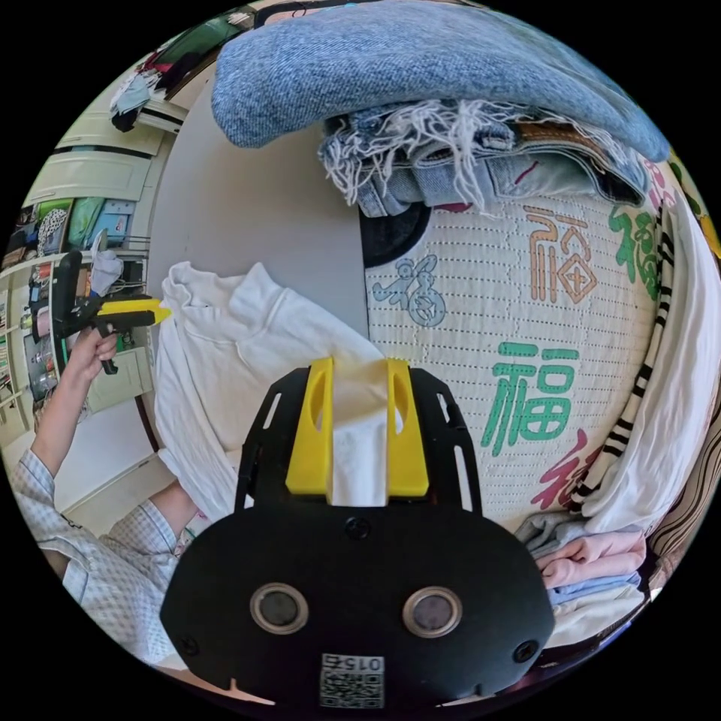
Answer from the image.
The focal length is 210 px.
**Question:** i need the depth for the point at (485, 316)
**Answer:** 5.3 inches

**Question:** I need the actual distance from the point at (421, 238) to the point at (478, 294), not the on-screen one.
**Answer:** 2.2 inches

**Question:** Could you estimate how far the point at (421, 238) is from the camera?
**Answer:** 5.1 inches

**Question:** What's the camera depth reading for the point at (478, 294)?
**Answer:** 5.2 inches

